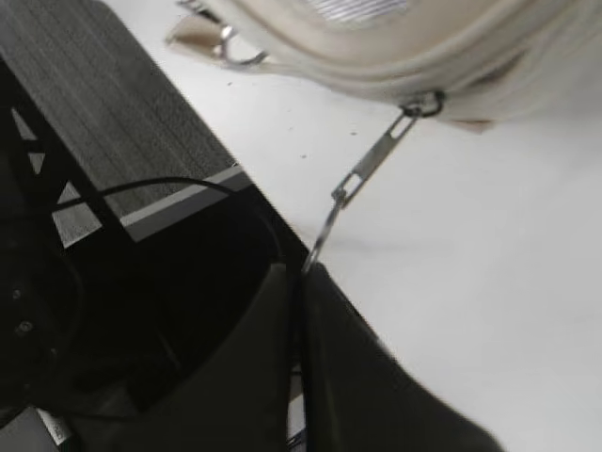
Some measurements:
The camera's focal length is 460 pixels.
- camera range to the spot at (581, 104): 20.4 cm
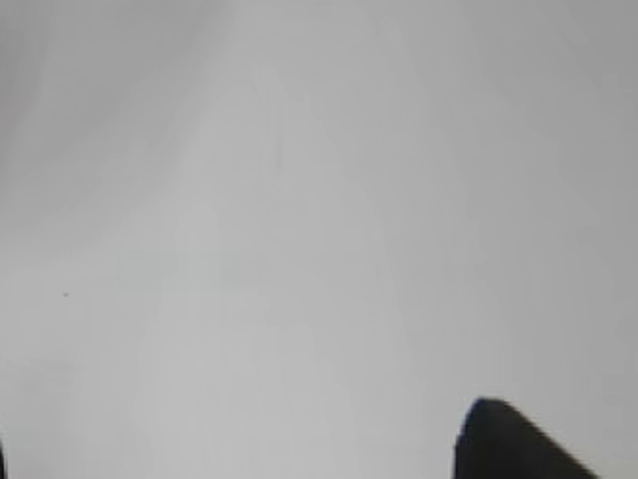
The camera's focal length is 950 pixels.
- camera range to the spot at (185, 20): 48.0 cm
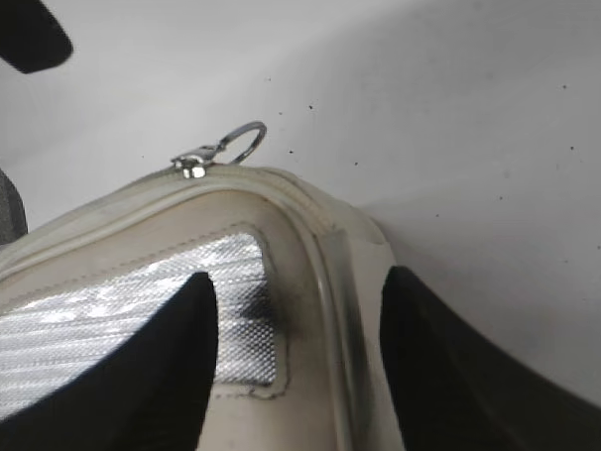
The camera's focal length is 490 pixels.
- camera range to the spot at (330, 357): 11.9 cm
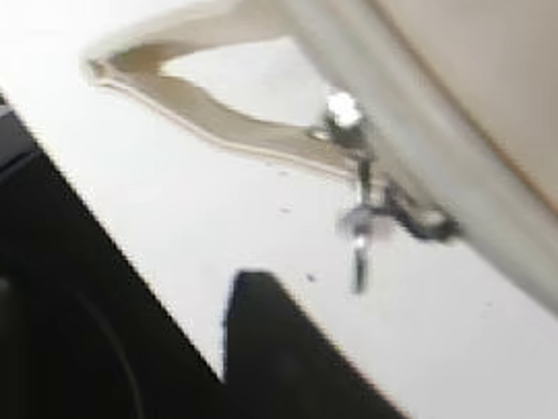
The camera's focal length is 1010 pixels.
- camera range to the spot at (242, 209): 26.2 cm
